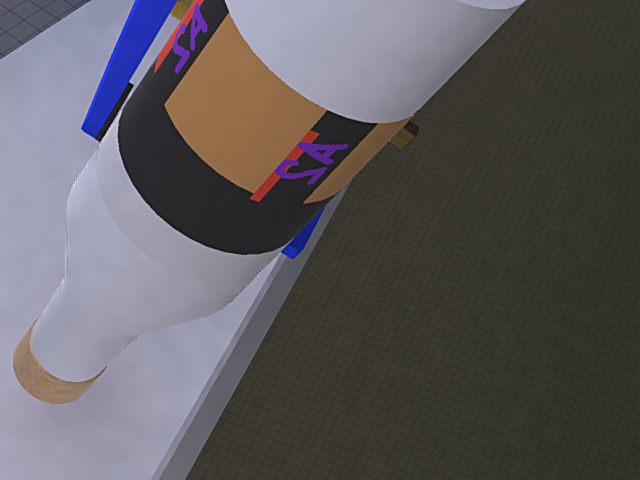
closest to lens, the spot at pixel (x=573, y=20) or the bottle seen at (x=233, y=161): The bottle seen at (x=233, y=161).
farther-by the spot at pixel (x=159, y=40) vs the spot at pixel (x=135, y=392): 13 centimetres.
Distance (the spot at pixel (x=320, y=283), the bottle seen at (x=233, y=161)): 122 centimetres.
